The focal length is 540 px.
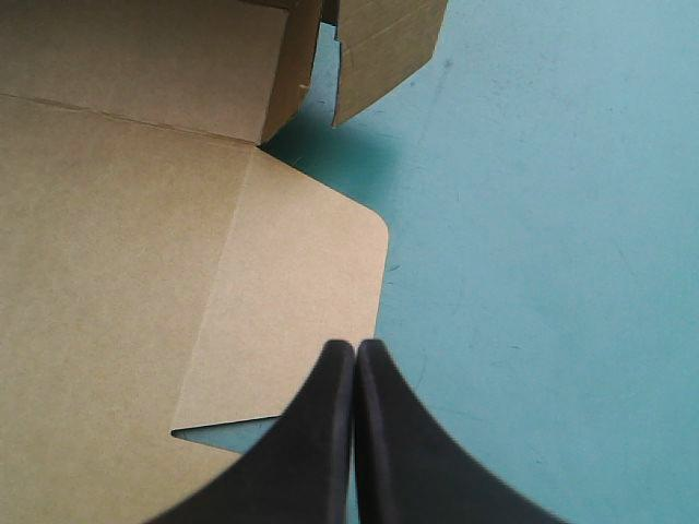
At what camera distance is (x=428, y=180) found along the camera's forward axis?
0.380 meters

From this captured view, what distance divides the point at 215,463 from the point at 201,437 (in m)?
0.016

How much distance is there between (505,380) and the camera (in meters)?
0.323

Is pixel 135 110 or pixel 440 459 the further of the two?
pixel 135 110

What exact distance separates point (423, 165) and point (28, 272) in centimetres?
25.9

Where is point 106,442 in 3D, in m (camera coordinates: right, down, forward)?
(-0.126, 0.108, 0.285)

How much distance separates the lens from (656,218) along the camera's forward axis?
1.272ft

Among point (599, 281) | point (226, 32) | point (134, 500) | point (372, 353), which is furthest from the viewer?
point (226, 32)

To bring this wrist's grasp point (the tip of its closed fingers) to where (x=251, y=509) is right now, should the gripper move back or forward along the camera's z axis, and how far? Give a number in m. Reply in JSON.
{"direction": "back", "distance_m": 0.062}

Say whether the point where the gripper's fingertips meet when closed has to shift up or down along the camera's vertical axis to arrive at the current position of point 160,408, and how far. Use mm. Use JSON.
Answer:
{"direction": "down", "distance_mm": 61}

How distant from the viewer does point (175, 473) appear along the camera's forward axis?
282mm

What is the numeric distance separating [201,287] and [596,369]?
0.246 metres

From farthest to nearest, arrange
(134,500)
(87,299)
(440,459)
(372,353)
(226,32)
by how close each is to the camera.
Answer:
(226,32) → (87,299) → (134,500) → (372,353) → (440,459)

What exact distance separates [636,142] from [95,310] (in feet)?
1.303

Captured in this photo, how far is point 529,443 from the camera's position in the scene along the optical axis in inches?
12.15

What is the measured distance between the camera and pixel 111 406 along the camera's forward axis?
29.2cm

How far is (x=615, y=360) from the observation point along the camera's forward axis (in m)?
0.337

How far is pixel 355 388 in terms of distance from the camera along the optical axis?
0.099 metres

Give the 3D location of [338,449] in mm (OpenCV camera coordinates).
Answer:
(-1, 30, 78)

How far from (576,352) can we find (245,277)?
21.0cm

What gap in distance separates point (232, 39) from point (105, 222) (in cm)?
16.9

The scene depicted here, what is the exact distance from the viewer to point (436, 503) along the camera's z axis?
0.063 meters

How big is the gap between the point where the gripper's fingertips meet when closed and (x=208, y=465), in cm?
20.0

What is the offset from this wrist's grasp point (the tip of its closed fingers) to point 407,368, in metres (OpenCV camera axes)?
(0.034, 0.046, 0.197)

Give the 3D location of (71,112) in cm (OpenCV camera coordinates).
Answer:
(-18.7, -8.4, 36.8)

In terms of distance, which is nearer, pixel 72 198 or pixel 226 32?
pixel 72 198

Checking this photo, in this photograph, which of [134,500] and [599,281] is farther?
[599,281]
